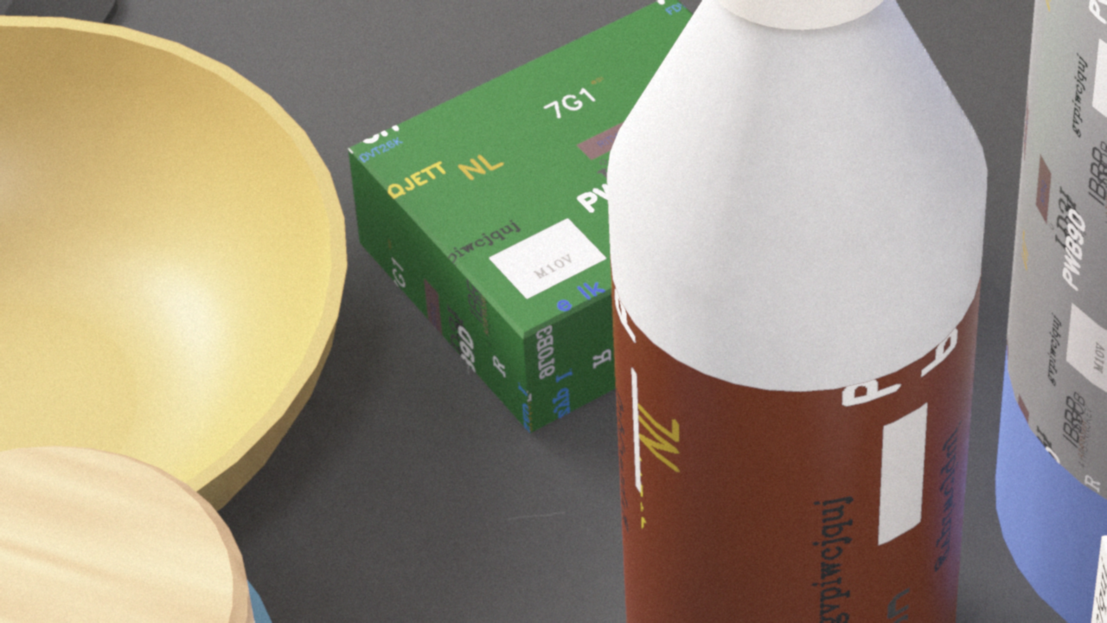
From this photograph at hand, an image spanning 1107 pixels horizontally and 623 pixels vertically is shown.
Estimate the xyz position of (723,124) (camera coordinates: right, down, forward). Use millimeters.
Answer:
(26, -28, 493)

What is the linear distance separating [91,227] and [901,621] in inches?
8.40

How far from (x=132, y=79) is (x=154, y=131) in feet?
0.039

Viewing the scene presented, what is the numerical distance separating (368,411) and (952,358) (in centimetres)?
17.1

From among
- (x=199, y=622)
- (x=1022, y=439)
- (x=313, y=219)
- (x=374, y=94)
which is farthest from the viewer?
(x=374, y=94)

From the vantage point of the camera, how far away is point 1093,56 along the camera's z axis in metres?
0.524

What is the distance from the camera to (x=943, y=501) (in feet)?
1.809

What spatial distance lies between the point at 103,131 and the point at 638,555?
0.595 feet

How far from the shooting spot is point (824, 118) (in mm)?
488

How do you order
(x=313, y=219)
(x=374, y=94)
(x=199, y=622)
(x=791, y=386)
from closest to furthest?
(x=199, y=622)
(x=791, y=386)
(x=313, y=219)
(x=374, y=94)

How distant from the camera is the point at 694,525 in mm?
546

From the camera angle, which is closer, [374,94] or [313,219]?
[313,219]

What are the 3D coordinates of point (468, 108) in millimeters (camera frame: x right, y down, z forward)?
(-18, -42, 681)

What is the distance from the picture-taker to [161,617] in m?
0.480

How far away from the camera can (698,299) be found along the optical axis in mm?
505

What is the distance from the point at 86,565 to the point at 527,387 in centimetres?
17.3

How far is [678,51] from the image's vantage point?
504mm

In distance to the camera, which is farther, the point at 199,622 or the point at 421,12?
the point at 421,12

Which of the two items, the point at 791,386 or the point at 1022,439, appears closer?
the point at 791,386

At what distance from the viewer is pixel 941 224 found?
1.653 ft

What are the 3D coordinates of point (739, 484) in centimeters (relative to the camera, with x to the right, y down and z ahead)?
(3.0, 2.8, 53.2)

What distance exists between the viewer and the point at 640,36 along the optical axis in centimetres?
69.4

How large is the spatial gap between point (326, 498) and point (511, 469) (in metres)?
0.037
